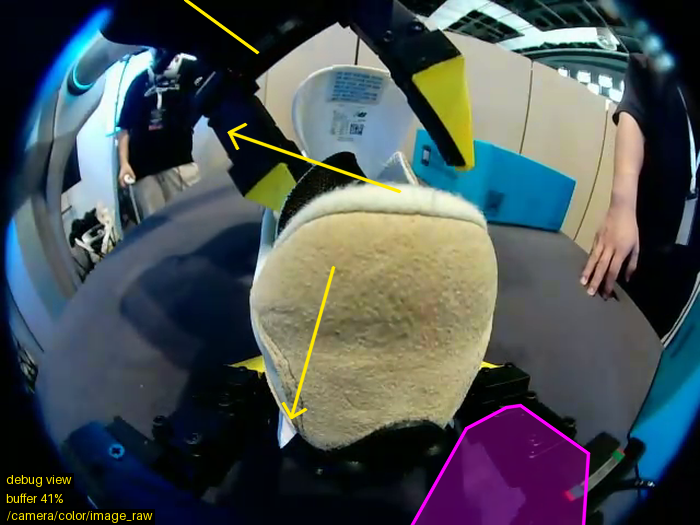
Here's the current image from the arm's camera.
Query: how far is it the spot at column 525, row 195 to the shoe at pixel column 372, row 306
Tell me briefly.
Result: The distance is about 45.2 cm.
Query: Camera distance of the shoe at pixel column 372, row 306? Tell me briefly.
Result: 4.8 cm, roughly.
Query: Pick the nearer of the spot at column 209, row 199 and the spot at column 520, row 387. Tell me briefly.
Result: the spot at column 520, row 387
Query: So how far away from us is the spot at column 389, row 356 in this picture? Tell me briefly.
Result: 5.2 cm or so.
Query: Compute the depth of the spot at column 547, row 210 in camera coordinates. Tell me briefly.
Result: The camera is 37.4 cm from the spot at column 547, row 210.
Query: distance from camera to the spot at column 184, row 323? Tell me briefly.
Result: Looks like 14.4 cm.
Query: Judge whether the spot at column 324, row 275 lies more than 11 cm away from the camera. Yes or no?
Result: no
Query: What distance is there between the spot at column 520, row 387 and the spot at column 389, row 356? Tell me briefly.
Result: 5.5 cm or so.
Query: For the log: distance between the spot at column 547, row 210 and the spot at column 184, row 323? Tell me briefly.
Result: Close to 61.7 cm.
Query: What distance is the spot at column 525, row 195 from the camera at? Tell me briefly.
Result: That's 34.7 cm.
